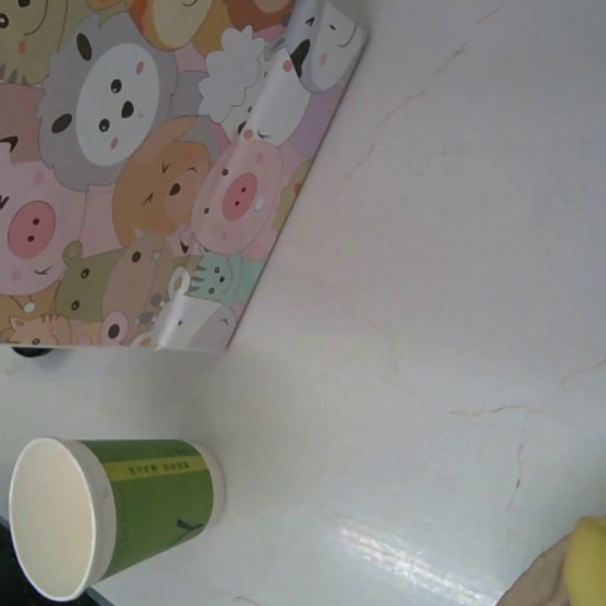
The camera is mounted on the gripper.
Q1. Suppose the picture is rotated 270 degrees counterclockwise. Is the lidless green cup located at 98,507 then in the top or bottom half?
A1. top

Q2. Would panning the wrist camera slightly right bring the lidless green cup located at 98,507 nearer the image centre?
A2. no

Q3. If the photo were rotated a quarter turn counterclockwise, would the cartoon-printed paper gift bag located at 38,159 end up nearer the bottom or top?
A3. bottom

